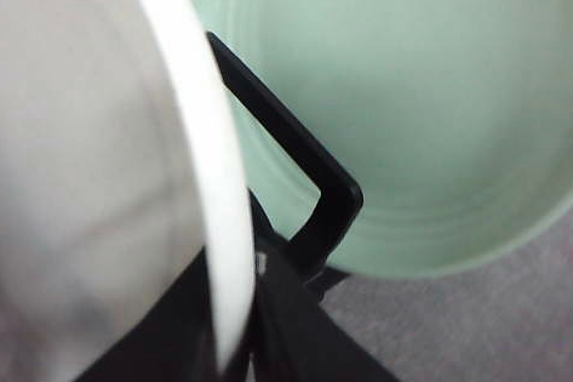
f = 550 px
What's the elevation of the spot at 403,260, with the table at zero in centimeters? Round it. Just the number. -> 5
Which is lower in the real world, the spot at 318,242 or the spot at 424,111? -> spot at 318,242
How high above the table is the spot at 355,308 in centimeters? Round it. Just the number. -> 0
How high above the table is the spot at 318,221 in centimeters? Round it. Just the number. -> 5
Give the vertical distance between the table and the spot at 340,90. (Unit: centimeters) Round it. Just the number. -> 6
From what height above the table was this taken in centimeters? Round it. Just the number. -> 25
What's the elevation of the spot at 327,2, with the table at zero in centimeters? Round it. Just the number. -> 9
